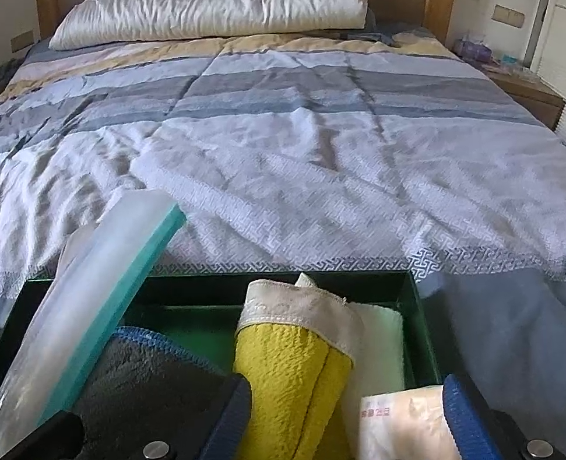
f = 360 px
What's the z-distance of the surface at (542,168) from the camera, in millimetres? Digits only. 390
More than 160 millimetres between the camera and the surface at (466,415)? No
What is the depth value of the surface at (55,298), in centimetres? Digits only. 18.0
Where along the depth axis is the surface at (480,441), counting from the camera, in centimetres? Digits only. 7.1
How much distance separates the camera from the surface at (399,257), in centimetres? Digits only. 27.5
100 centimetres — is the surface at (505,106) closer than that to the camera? Yes
